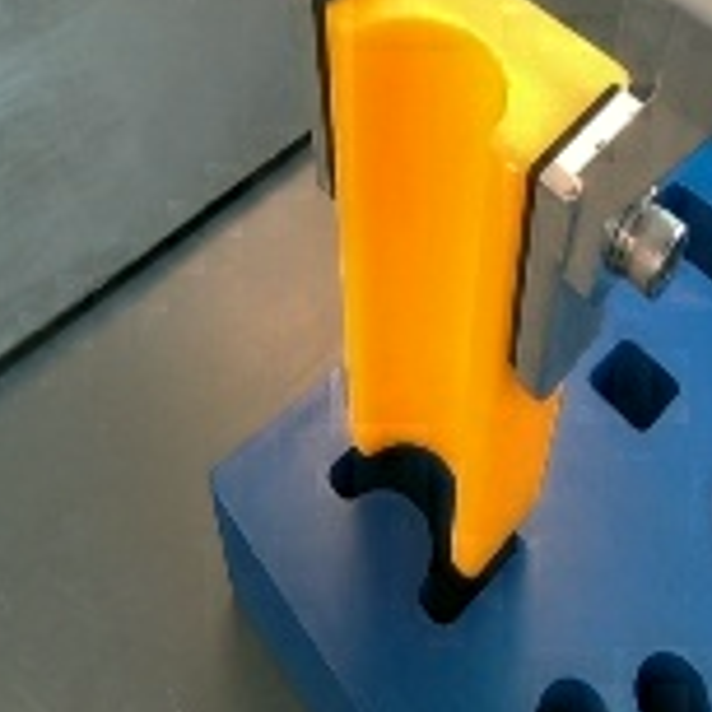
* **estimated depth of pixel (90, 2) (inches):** 13.0
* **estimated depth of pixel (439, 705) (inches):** 6.9
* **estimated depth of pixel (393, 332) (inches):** 6.7
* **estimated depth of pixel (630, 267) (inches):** 4.2
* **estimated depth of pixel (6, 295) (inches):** 11.8
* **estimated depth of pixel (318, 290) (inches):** 12.7
